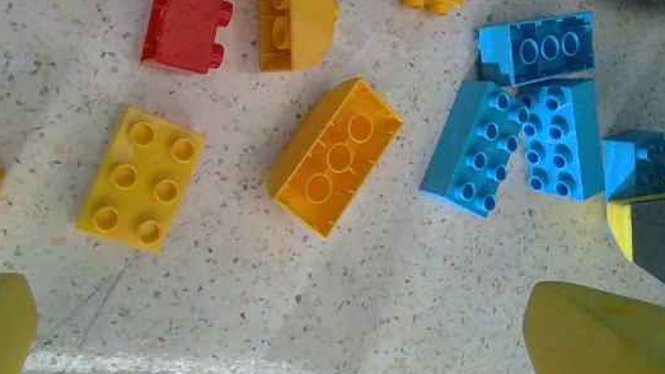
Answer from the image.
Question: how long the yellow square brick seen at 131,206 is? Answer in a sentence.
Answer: It's about 4.6 cm long.

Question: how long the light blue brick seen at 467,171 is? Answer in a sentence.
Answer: It's about 6.1 cm long.

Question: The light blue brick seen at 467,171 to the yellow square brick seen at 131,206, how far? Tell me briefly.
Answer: Straight line: 16.1 cm.

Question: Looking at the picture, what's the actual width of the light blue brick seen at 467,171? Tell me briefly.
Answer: Best guess: 3.6 cm.

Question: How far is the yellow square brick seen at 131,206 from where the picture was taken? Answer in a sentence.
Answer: The depth is 17.8 cm.

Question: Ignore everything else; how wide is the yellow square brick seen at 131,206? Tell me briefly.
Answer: Roughly 3.1 cm.

